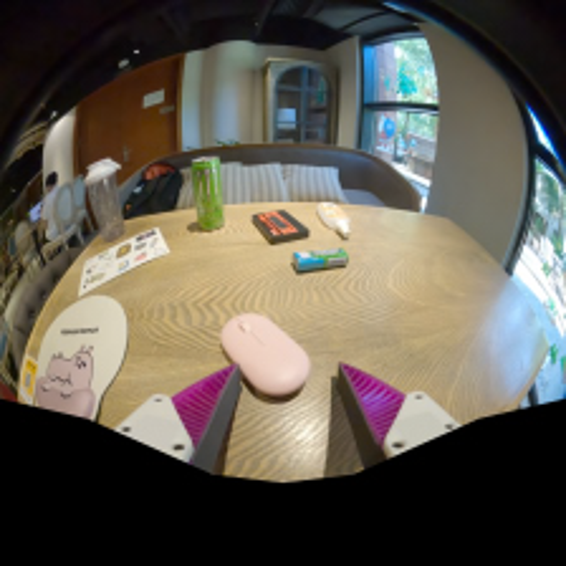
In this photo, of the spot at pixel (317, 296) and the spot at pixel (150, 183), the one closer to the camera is the spot at pixel (317, 296).
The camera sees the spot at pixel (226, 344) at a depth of 0.21 metres.
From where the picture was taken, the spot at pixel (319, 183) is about 1.15 metres away.
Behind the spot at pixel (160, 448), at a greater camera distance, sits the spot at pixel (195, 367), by 0.15 metres.
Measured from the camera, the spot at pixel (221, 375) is 0.13 metres away.
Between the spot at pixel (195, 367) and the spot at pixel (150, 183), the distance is 1.44 metres.
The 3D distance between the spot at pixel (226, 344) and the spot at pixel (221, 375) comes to 0.08 metres.
